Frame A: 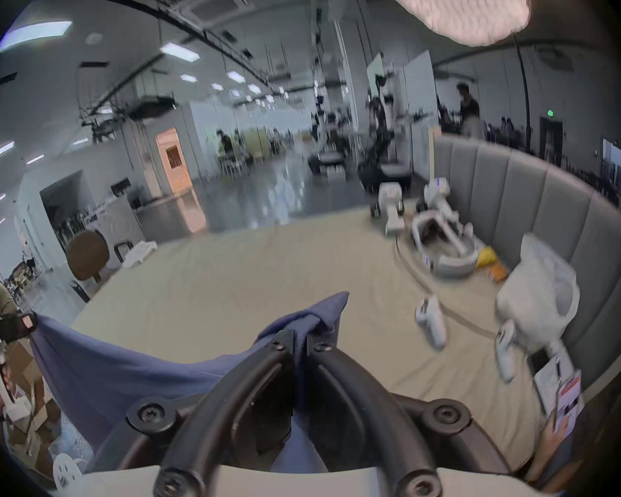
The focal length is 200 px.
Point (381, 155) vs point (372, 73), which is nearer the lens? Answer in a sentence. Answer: That would be point (381, 155).
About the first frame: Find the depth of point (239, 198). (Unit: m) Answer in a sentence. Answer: Its depth is about 3.62m.
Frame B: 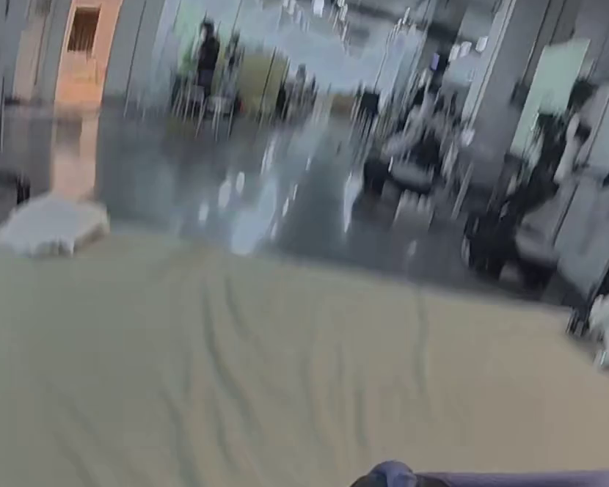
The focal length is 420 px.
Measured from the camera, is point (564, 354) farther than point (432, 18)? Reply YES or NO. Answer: NO
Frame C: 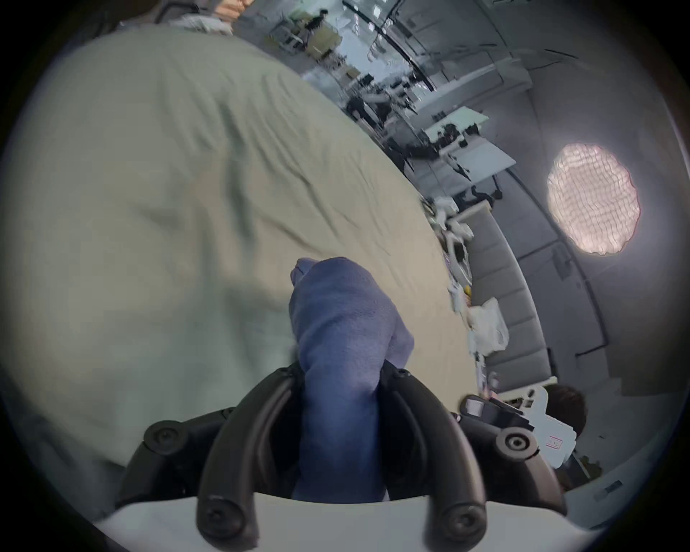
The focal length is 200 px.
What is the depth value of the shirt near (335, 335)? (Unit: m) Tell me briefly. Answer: About 0.09m.
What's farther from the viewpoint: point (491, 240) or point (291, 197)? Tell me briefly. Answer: Probably point (491, 240).
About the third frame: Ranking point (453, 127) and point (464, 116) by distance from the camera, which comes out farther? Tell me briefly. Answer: Farther: point (464, 116)
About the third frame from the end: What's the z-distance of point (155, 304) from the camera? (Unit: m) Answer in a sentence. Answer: That's 0.63m.
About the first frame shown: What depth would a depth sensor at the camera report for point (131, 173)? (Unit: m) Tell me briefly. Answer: Roughly 5.05m from the viewpoint.
